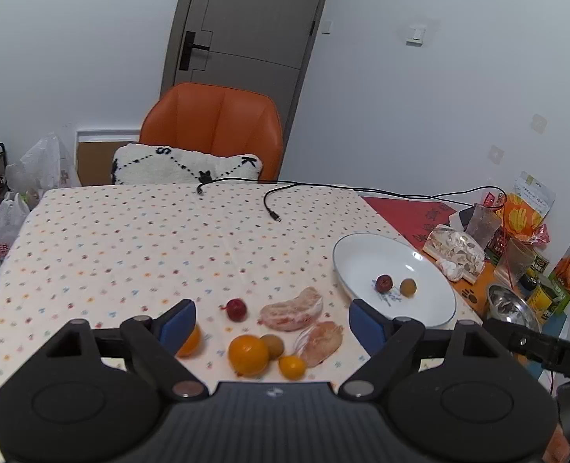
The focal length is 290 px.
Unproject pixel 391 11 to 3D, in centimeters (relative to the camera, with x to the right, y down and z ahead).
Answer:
(52.9, -106.8, 104.3)

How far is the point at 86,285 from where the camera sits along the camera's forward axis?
11.11 inches

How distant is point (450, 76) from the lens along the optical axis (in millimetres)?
875

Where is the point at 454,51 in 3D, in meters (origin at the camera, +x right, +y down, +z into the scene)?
(0.666, -0.703, 0.829)

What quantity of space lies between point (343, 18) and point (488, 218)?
4.729 ft

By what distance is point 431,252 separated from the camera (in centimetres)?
55.7

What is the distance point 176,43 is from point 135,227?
1.416 m

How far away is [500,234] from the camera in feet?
2.232

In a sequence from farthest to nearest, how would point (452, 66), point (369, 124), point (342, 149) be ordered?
point (342, 149), point (369, 124), point (452, 66)

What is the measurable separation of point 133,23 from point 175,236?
4.871 ft

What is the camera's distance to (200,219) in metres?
0.464

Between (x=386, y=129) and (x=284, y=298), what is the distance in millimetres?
1110

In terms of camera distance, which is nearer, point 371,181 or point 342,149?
point 371,181

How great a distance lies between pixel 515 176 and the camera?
712mm

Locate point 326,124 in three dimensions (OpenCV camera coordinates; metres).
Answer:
(0.239, -0.612, 1.585)

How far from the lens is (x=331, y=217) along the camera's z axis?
0.591 metres

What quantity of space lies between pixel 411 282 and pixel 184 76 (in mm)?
1596

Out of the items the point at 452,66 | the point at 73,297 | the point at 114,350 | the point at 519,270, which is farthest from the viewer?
the point at 452,66

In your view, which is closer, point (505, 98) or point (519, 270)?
point (519, 270)

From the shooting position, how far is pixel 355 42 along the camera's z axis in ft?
4.251

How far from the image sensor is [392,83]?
1135 millimetres

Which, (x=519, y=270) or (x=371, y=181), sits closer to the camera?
(x=519, y=270)

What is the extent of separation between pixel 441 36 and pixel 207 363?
1.317 metres
